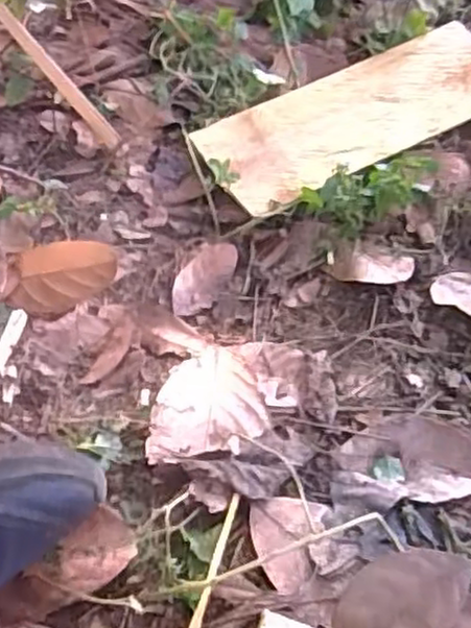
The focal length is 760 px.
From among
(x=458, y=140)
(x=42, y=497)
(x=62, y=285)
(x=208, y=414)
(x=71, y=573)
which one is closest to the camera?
(x=42, y=497)

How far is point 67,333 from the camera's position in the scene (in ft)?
1.926

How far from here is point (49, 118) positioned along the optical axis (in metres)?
0.718

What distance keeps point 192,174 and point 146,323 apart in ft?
0.513

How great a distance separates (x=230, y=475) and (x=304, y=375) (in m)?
0.103

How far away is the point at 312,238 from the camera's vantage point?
0.635 metres

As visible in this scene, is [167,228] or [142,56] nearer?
[167,228]

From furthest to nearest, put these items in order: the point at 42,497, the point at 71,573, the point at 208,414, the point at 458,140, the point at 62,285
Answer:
the point at 458,140 → the point at 62,285 → the point at 208,414 → the point at 71,573 → the point at 42,497

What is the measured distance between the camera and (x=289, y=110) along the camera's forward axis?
2.285 ft

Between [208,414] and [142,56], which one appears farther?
[142,56]

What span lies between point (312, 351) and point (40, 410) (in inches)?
8.18

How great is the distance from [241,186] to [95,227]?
132 mm

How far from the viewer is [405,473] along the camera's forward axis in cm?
51.6

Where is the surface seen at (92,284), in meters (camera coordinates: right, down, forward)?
(-0.115, -0.024, 0.604)

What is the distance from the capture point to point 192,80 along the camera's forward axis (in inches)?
26.68

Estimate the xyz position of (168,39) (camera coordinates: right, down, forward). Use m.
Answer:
(-0.065, -0.269, 0.725)

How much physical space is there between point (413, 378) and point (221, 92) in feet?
1.062

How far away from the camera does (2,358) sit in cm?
57.5

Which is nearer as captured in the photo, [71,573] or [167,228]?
[71,573]

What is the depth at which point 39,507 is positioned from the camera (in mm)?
431

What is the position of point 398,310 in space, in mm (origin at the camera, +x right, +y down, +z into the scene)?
(126, -3, 599)

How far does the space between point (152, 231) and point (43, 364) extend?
0.160m

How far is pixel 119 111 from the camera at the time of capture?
72.6cm
